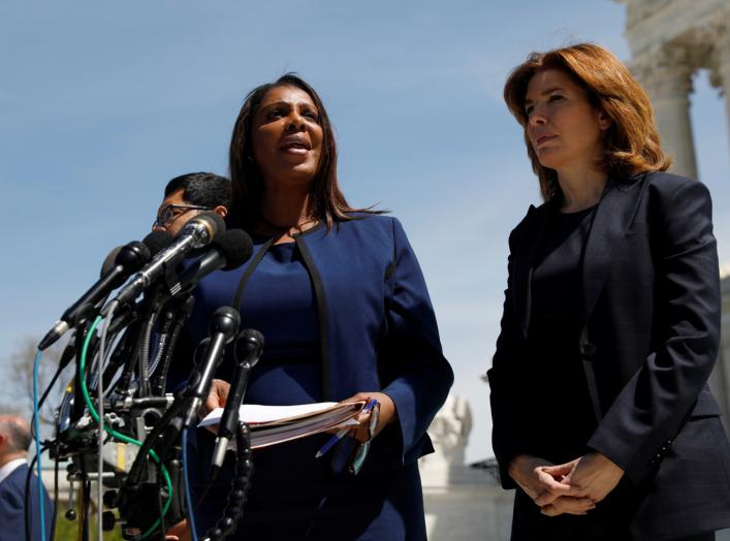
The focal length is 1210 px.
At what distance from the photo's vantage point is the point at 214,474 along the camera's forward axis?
3107 mm

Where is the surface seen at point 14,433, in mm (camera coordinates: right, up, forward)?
(-2427, -1127, 8406)

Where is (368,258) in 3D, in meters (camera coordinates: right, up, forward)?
(0.01, 0.04, 4.37)

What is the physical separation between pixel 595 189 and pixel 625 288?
0.52 m

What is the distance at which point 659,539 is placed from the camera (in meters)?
3.59

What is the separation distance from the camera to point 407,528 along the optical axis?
4.14 meters

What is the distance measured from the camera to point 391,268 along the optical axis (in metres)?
4.43

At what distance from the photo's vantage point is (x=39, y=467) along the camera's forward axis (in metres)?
3.04

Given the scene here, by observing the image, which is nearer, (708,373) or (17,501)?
(708,373)

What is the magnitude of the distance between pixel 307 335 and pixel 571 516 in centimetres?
108

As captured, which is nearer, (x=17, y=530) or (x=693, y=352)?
(x=693, y=352)

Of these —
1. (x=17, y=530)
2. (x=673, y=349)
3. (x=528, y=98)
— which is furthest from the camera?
(x=17, y=530)

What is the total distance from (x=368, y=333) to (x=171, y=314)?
38.7 inches

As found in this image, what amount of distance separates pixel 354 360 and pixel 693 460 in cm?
118

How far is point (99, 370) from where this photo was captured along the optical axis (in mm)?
2994

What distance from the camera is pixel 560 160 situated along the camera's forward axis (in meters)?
4.25

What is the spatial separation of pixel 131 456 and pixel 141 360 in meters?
5.95

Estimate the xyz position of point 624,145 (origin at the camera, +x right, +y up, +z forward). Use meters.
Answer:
(0.90, 0.44, 4.22)

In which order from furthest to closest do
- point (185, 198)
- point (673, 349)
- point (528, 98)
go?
point (185, 198) → point (528, 98) → point (673, 349)

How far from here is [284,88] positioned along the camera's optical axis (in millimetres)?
4641

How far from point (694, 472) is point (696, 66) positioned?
22049 mm

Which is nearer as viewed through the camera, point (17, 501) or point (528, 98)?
point (528, 98)

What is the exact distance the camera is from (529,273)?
4.17 meters
